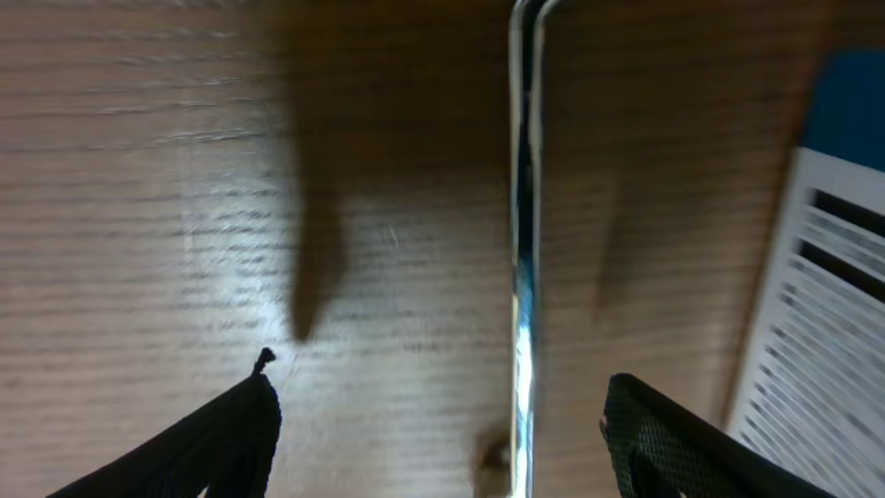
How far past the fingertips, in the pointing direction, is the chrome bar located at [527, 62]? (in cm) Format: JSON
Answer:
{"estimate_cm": 1.8}
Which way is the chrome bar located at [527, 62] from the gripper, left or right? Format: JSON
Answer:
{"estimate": "right"}
